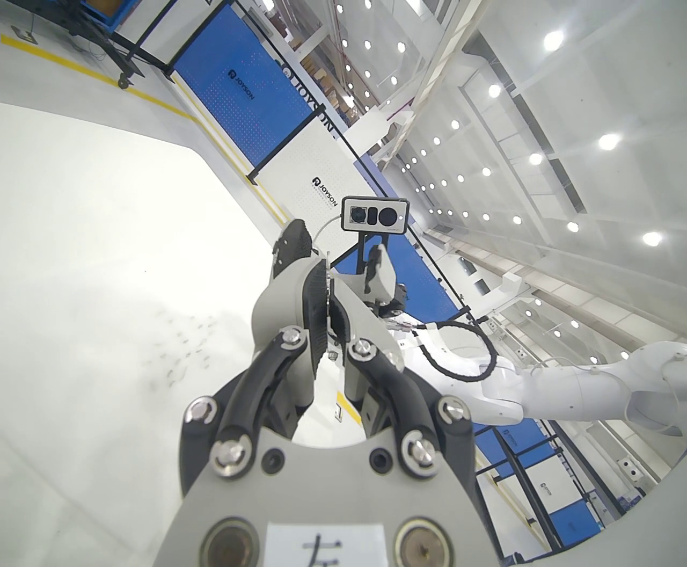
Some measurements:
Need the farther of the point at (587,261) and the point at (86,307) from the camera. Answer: the point at (587,261)
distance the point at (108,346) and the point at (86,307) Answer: 4 cm
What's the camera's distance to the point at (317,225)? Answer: 309 cm
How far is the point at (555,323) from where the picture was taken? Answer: 616 cm
